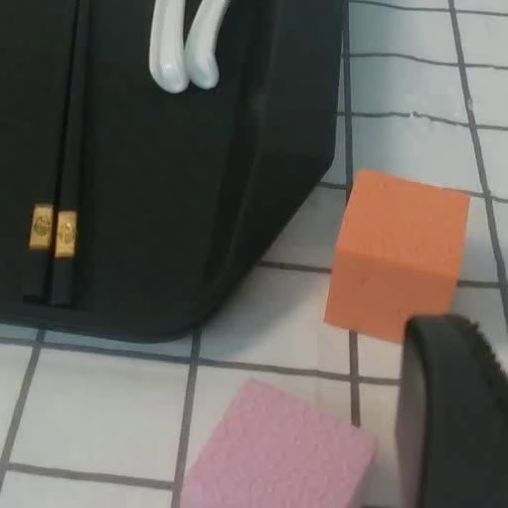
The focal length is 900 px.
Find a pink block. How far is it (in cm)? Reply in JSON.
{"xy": [277, 449], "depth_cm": 22.9}
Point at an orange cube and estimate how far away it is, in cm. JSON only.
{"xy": [397, 255], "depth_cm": 26.2}
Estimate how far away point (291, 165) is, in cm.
30.6
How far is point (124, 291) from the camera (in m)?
0.301
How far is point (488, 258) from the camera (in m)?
0.312
